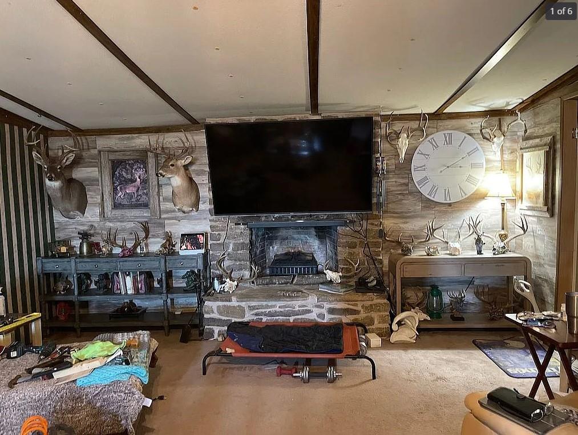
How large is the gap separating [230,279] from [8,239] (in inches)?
91.3

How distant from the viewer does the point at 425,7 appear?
2.05 m

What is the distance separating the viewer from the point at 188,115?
4156mm

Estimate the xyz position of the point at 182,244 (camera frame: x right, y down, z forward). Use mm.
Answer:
(-1244, 321, 4551)

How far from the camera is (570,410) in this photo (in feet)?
5.87

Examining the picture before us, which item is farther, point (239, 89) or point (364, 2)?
point (239, 89)

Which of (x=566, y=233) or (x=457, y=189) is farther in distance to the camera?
(x=457, y=189)

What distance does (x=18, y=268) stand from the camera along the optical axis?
13.5 feet

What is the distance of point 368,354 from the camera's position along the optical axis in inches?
146

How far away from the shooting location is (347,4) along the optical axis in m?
2.01

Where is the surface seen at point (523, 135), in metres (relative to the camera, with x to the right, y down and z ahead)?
(2.58, -0.90, 4.27)

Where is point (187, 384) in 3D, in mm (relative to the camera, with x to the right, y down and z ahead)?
(-838, 1380, 3203)

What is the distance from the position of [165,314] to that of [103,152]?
210 cm

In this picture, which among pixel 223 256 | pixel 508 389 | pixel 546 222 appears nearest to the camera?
pixel 508 389

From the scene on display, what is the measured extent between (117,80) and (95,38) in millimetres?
736

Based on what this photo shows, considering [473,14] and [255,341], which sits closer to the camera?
[473,14]

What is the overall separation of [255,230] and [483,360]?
2.73 m

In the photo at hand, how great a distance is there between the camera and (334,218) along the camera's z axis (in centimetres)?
446

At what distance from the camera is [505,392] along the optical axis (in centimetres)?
181

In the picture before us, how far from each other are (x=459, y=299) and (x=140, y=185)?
4020 mm

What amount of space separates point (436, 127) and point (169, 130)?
3.15 m

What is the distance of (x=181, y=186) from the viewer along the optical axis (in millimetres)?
4523

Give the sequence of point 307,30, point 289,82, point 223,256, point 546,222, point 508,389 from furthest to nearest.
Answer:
1. point 223,256
2. point 546,222
3. point 289,82
4. point 307,30
5. point 508,389
